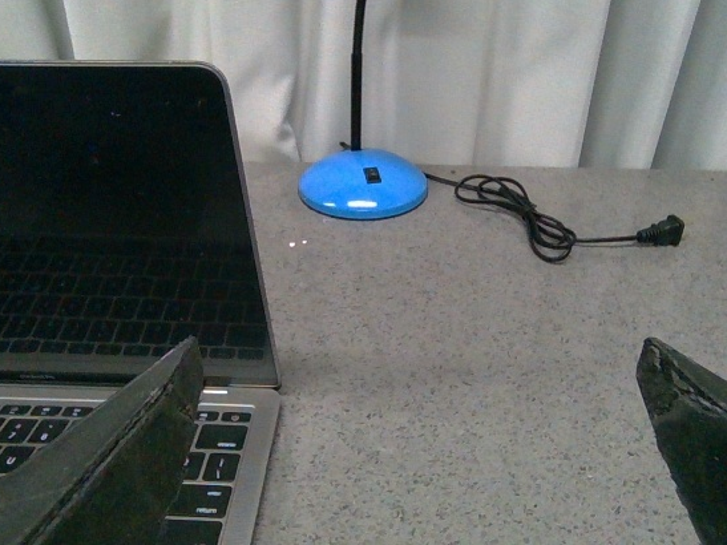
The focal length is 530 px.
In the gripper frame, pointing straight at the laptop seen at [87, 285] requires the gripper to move down.
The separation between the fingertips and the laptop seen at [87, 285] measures 24 cm.
